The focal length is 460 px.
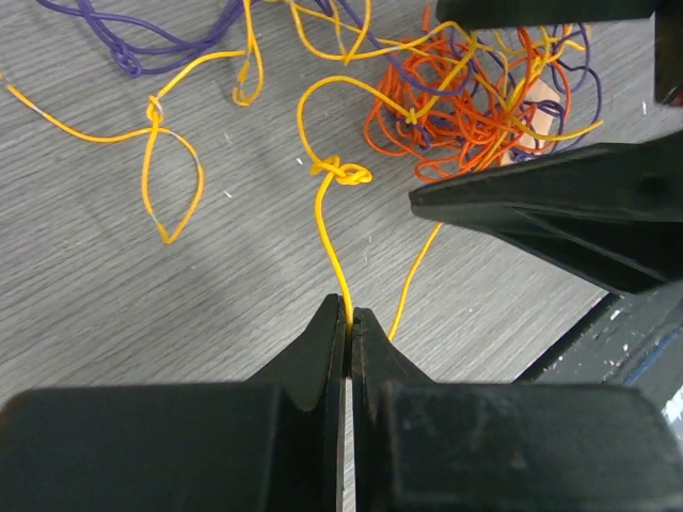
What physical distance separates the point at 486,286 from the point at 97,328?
191 millimetres

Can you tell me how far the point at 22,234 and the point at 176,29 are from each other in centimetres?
9.4

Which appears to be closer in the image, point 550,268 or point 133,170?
point 133,170

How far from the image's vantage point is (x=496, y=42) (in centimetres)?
24.3

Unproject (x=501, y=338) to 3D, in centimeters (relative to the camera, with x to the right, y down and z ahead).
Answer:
(9.3, 4.8, 26.5)

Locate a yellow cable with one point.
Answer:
(322, 228)

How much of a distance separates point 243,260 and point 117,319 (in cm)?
5.3

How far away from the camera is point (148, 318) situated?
7.22 inches

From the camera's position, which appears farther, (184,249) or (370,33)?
(370,33)

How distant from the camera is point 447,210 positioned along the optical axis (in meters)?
0.145

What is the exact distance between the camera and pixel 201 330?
192 millimetres

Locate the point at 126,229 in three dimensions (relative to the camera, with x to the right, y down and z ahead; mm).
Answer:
(-81, -10, 177)

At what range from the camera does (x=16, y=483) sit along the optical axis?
0.031 meters

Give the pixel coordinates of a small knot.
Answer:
(342, 171)

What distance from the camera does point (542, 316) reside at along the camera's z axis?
278mm

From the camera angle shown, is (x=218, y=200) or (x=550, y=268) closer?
(x=218, y=200)

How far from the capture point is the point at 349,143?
0.213m

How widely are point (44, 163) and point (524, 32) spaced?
22.2 centimetres

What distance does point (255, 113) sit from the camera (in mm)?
194
